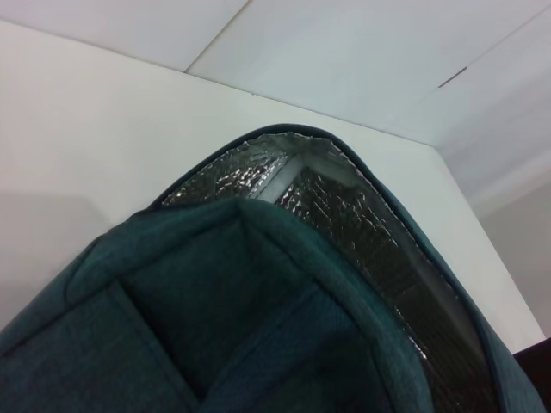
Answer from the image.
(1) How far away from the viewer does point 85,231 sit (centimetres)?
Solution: 33.5 centimetres
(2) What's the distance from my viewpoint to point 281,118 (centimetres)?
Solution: 59.7 centimetres
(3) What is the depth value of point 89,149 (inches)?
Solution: 14.6 inches
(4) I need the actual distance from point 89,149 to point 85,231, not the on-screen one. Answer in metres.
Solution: 0.067 metres
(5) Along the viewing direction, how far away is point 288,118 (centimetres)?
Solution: 61.1 centimetres
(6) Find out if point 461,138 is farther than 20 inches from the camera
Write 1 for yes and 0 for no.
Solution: 1
